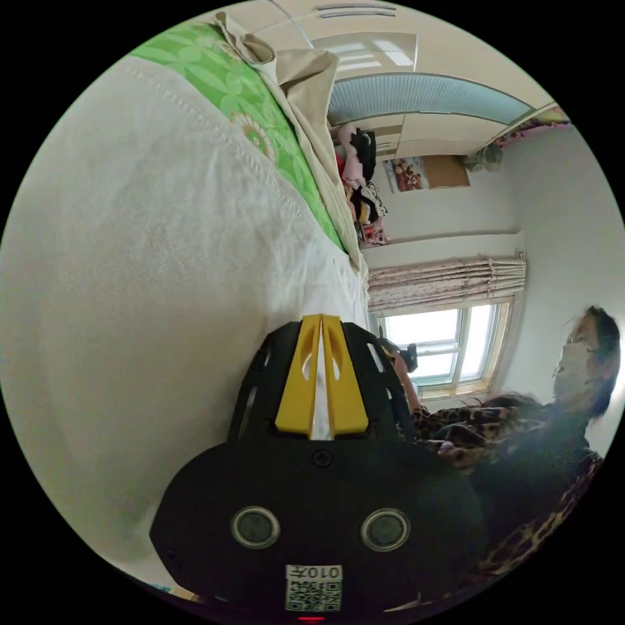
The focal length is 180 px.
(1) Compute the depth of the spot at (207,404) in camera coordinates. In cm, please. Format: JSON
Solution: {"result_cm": 10.0}
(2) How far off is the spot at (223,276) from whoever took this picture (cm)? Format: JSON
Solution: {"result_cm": 12.6}
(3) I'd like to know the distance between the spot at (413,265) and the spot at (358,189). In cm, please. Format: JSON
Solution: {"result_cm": 118.4}
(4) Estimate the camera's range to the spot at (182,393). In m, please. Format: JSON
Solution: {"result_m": 0.087}
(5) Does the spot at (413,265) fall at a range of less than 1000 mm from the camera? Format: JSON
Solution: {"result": false}
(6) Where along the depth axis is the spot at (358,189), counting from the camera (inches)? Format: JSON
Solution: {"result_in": 62.0}
